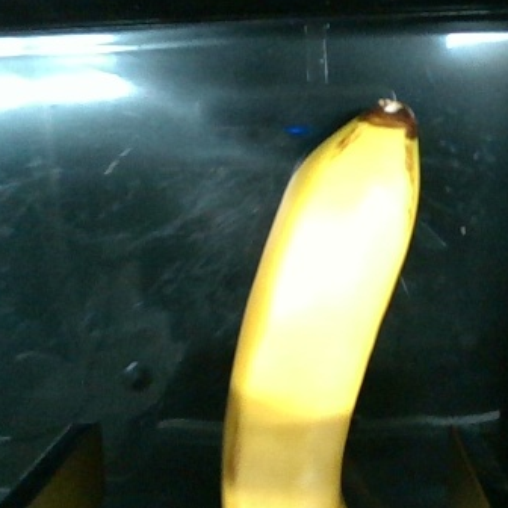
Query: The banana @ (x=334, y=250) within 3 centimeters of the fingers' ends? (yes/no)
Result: No
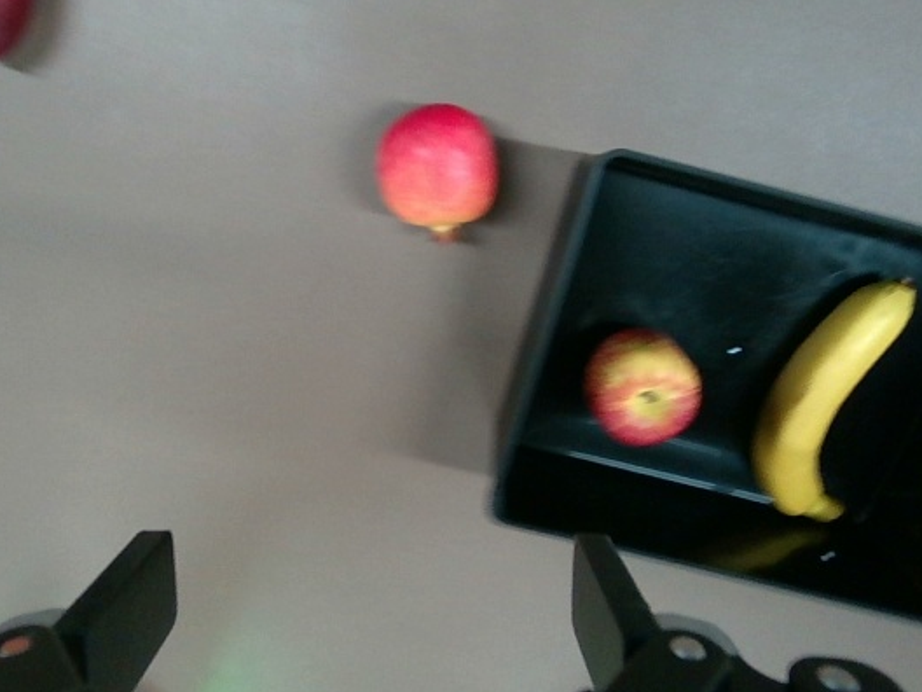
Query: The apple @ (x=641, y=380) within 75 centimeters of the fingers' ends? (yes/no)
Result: Yes
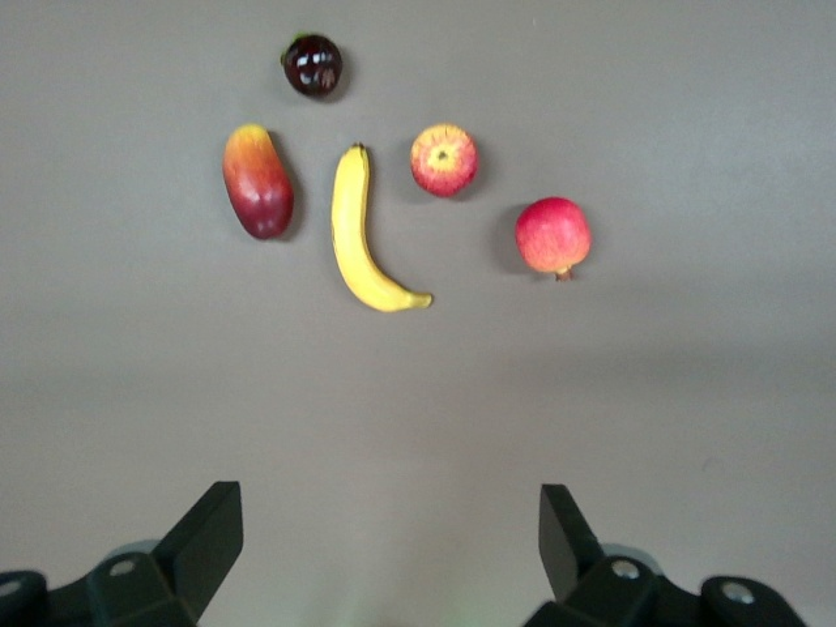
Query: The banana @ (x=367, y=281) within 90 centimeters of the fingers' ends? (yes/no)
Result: Yes
